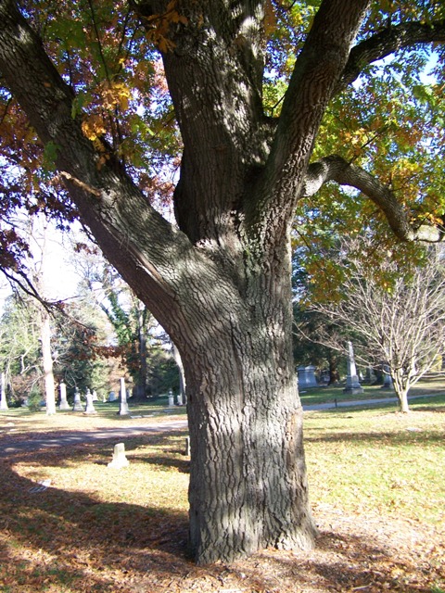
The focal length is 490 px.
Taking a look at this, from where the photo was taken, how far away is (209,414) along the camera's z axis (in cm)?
415

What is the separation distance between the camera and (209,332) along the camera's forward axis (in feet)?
13.6

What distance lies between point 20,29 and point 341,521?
5.64m

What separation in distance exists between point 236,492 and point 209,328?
1.39m

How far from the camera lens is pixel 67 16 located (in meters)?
6.71

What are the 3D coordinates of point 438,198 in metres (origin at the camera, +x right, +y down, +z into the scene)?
(3.50, -1.58, 7.84)

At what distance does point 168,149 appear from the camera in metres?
9.42

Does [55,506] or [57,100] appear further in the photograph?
[55,506]

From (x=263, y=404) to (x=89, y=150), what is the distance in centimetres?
267

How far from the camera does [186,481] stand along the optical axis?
784cm

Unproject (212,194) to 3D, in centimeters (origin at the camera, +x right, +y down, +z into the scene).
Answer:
(-9, -96, 457)

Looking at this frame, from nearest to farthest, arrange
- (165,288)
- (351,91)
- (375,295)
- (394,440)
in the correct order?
(165,288) → (351,91) → (394,440) → (375,295)

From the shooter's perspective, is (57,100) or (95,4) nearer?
(57,100)

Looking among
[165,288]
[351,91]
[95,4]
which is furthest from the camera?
[351,91]

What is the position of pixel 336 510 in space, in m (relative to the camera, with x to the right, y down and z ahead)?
(1.30, 2.44, 5.51)

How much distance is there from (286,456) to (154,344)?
4112 cm

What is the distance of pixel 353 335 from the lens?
102 feet

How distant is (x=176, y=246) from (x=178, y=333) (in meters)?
0.74

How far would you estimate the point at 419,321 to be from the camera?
14.2 m

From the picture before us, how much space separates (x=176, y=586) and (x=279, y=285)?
102 inches

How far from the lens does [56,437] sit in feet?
49.9

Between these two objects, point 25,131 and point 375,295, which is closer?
point 25,131

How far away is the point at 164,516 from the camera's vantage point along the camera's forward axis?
574cm
